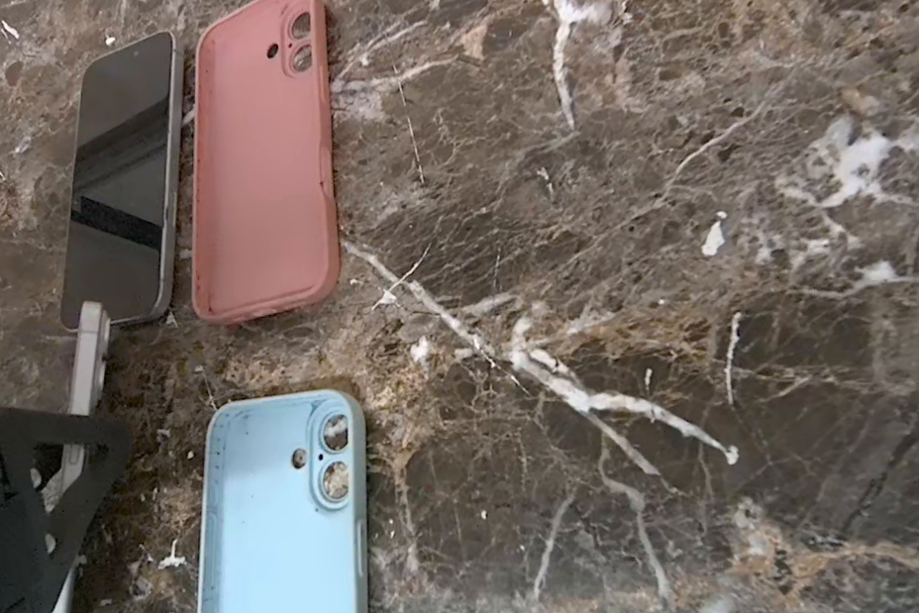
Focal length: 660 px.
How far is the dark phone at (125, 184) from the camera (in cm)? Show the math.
Real size ≈ 14.4 cm
Edges: (113, 321), (139, 40)
Apparent size = √((139 - 113)² + (321 - 40)²) = 282 px
Depth = focal length × real size / apparent size = 660 × 14.4 / 282 = 33.7 cm
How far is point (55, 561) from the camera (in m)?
0.23
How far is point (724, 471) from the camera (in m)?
0.21
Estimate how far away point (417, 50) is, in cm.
29.5
